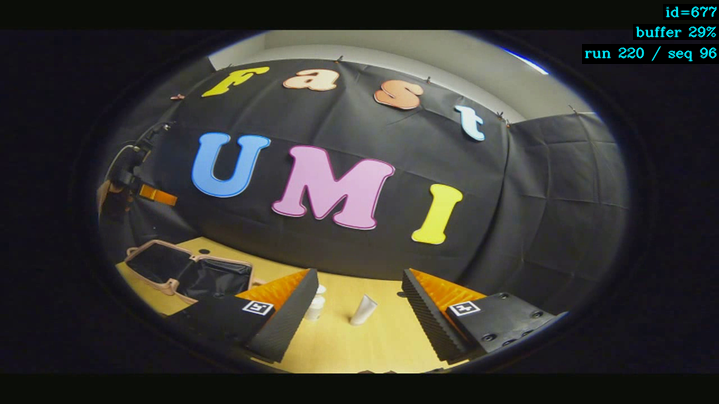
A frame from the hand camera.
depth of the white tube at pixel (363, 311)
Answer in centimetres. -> Close to 38.8 cm.
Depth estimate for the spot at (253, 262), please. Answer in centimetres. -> 61.8 cm, roughly.
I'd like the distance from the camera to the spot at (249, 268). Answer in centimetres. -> Its depth is about 48.5 cm.
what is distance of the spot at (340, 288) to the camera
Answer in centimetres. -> 61.0 cm or so.
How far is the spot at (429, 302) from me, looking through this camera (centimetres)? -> Close to 8.4 cm.
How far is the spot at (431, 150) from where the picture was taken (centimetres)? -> Roughly 57.2 cm from the viewpoint.
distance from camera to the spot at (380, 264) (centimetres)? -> The spot at (380, 264) sits about 69.0 cm away.
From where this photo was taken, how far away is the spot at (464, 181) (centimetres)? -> Maybe 62.5 cm.
